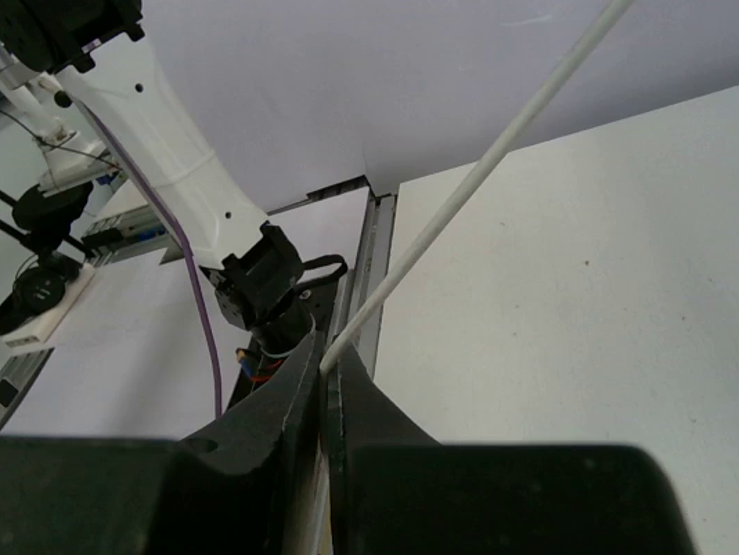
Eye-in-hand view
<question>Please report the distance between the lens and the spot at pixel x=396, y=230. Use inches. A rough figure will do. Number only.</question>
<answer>27</answer>
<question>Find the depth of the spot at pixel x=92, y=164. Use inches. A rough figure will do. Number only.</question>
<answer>51</answer>
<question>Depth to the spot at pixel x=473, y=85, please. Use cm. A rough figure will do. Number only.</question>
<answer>71</answer>
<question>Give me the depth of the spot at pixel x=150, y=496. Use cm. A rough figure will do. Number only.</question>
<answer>3</answer>
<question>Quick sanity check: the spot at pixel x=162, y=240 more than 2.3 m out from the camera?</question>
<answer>no</answer>
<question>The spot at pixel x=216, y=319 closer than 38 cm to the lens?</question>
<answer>no</answer>
